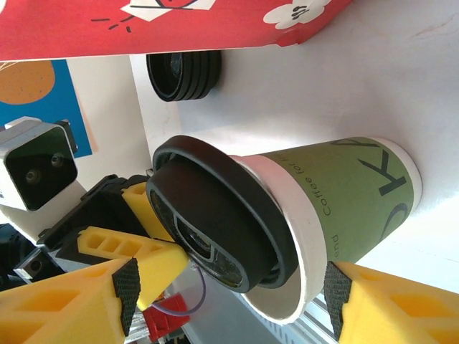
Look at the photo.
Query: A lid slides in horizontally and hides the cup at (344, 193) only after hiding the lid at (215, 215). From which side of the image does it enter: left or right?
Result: left
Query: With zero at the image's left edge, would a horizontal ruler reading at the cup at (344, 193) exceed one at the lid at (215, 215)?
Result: yes
